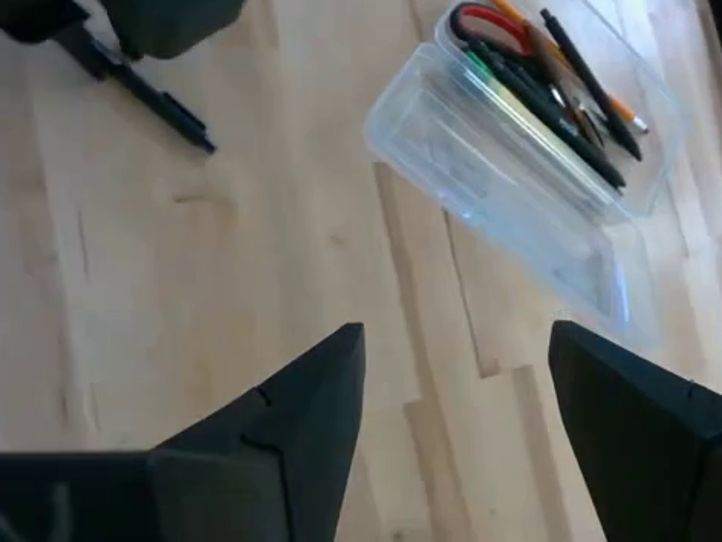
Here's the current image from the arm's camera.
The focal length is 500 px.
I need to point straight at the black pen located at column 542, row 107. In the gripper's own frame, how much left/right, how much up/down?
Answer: right 7.8 centimetres, up 3.3 centimetres
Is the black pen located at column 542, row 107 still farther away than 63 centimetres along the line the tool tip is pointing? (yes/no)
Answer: no
